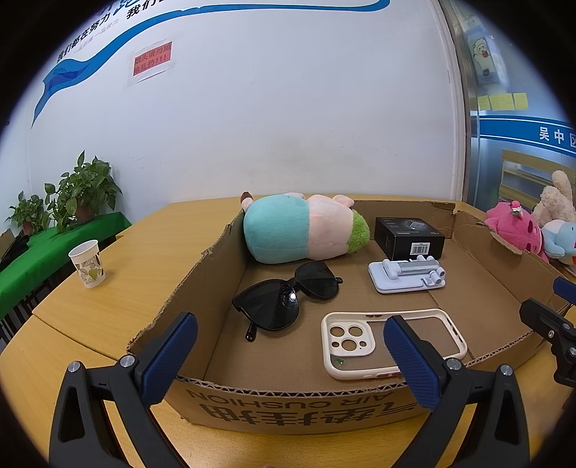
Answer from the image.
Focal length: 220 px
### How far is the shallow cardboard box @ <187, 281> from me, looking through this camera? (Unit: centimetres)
about 16 cm

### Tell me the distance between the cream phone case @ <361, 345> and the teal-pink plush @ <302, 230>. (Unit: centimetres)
about 16 cm

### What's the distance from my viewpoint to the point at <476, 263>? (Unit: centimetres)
about 30 cm

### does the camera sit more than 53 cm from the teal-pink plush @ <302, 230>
no

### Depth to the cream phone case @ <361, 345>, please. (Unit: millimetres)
about 186 mm

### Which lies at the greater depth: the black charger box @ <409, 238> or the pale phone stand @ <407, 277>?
the black charger box

